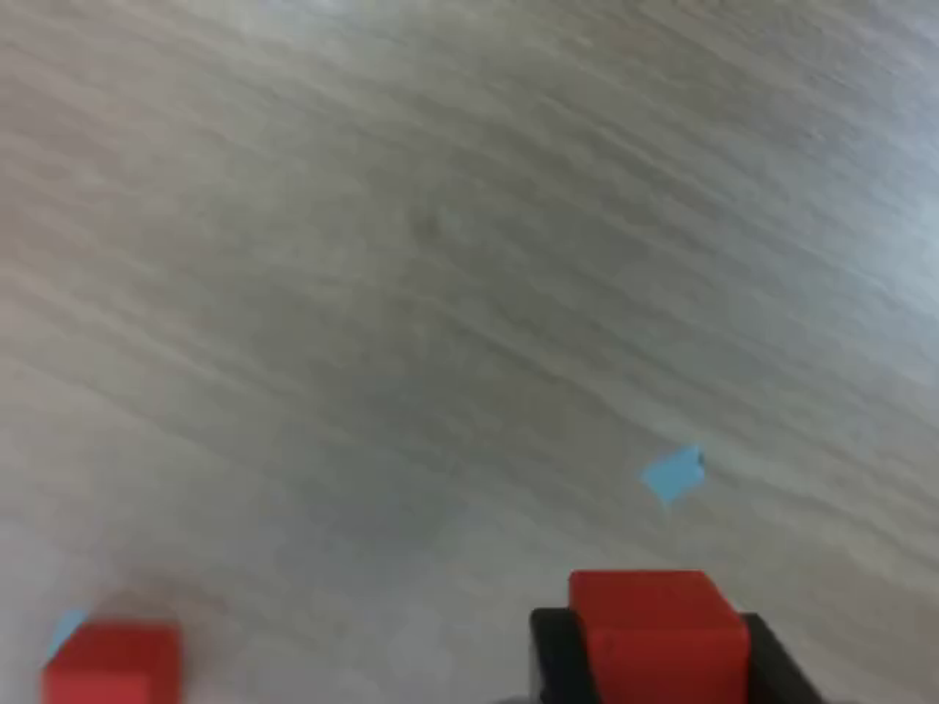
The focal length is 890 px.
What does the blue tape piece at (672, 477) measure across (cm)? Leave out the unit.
1.0

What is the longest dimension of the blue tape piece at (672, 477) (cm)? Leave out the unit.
1.5

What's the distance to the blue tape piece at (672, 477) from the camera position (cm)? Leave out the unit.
22.8

